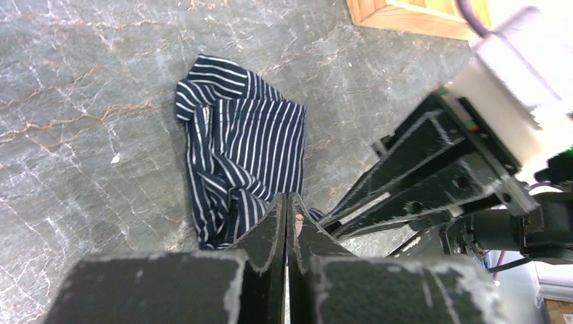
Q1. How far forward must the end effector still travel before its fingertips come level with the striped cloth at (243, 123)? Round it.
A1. approx. 3 in

